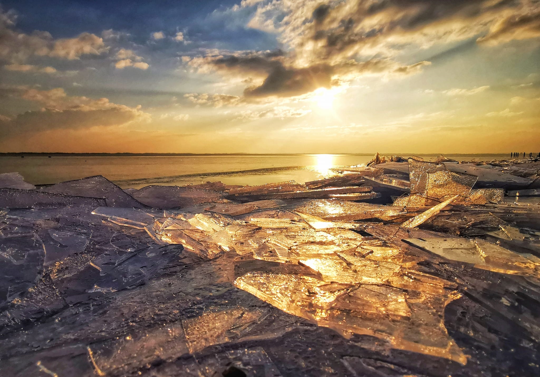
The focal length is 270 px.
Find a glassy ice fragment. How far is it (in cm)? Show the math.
Pixel: (362, 314)
Edge pixels: (236, 280), (464, 356)
Span in the image = √((464 − 236)² + (356 − 280)²) = 240 px
Actual span ≈ 50.0 cm
Depth = focal length × actual span ÷ span in the image = 270 × 50.0 ÷ 240 = 56.2 cm
